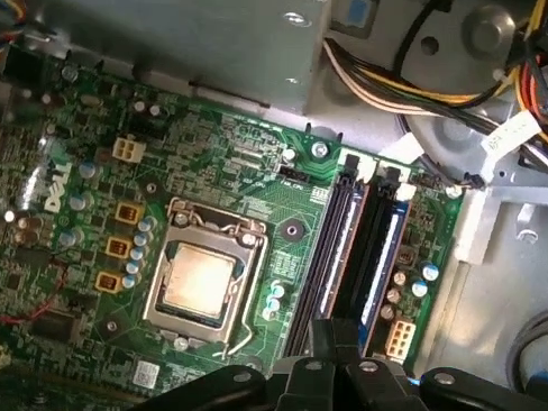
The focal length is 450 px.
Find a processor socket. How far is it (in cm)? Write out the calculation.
Position in the image: (213, 246)
Edges: (191, 337), (222, 210)
Apparent size = √((222 − 191)² + (337 − 210)²) = 131 px
Physical size ≈ 6.6 cm
Distance from the camera = focal length × physical size ÷ apparent size = 450 × 6.6 ÷ 131 = 22.7 cm
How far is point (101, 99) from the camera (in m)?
0.224
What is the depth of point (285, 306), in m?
0.230
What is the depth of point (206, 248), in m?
0.224
